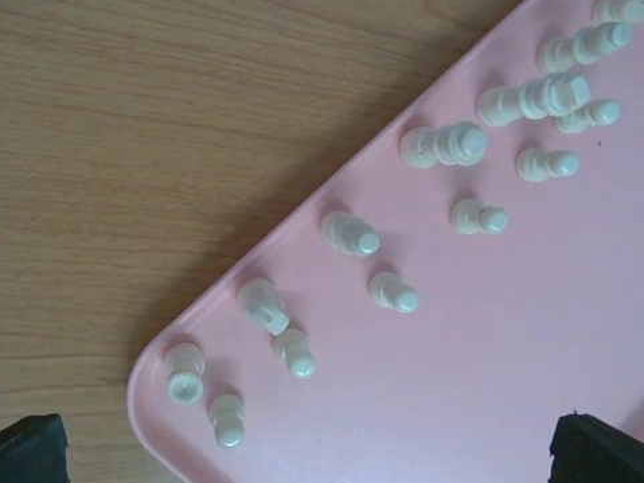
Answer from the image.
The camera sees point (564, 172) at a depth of 22.9 centimeters.
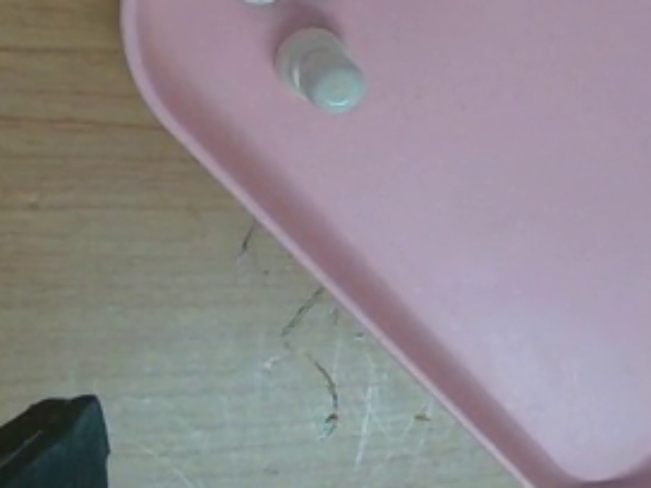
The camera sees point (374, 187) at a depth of 22.2 centimeters.
